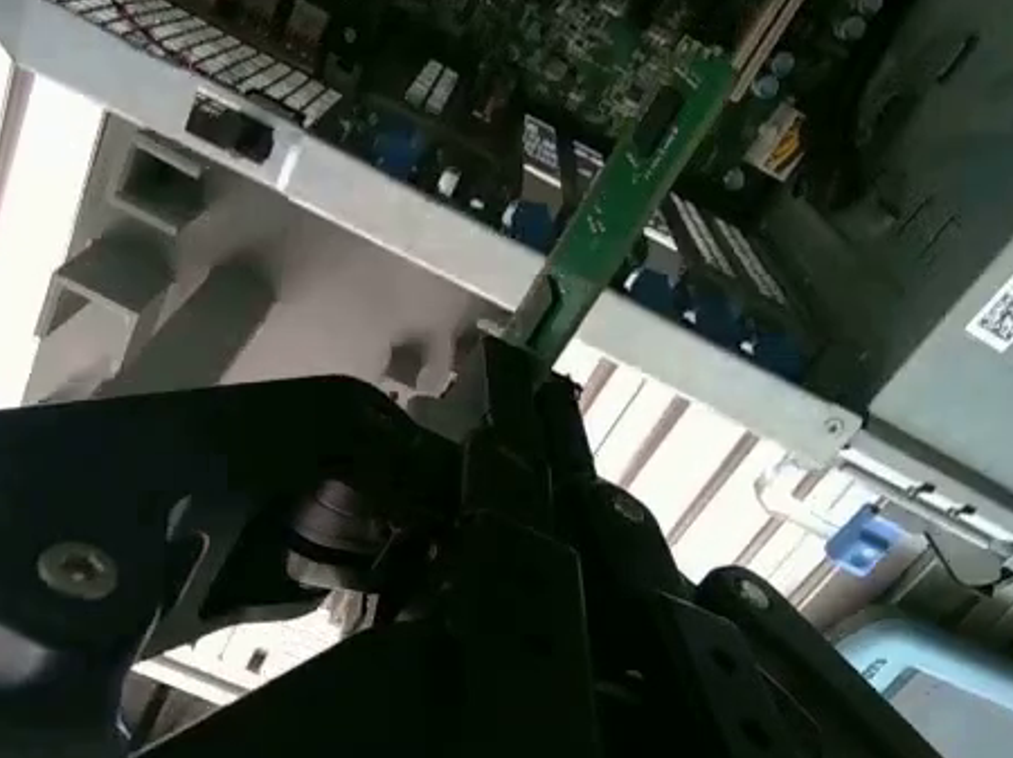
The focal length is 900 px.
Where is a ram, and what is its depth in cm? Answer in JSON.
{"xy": [631, 185], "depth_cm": 16.0}
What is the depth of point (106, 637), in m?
0.071
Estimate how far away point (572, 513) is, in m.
0.132
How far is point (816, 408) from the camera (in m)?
0.229
